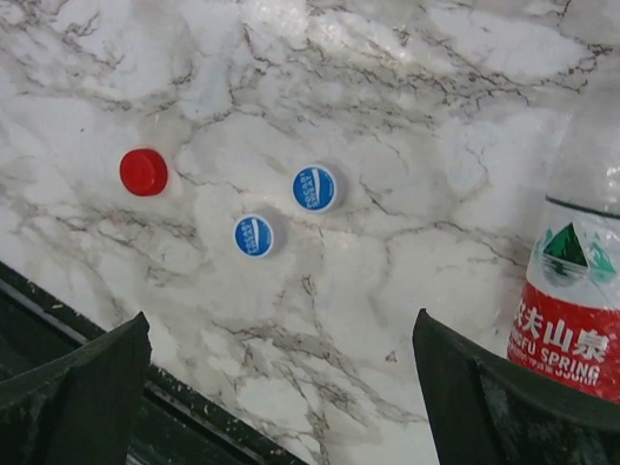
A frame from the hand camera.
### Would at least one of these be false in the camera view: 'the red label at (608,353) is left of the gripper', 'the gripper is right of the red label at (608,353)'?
yes

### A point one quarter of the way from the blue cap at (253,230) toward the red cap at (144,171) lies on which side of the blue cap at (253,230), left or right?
left

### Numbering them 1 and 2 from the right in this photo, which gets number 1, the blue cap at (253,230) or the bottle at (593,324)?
the bottle

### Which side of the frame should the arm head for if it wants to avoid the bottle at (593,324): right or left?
left

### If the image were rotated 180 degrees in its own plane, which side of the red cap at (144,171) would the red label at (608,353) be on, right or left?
left

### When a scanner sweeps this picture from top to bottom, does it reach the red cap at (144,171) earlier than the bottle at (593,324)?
yes

